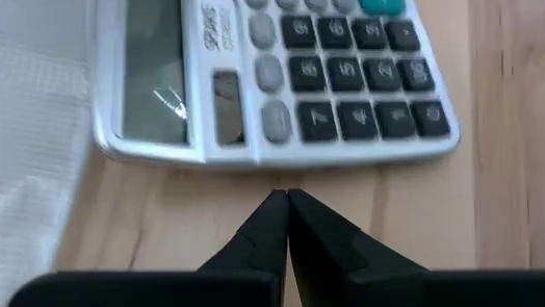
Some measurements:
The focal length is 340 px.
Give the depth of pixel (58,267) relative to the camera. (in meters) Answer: About 0.123 m.
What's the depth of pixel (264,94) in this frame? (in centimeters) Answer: About 13.0 cm.
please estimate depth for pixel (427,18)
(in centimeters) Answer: About 18.3 cm.
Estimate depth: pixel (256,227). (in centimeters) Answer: About 7.6 cm.
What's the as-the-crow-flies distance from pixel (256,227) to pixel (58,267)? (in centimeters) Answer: About 9.4 cm.
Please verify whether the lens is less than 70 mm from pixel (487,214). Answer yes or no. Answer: No.
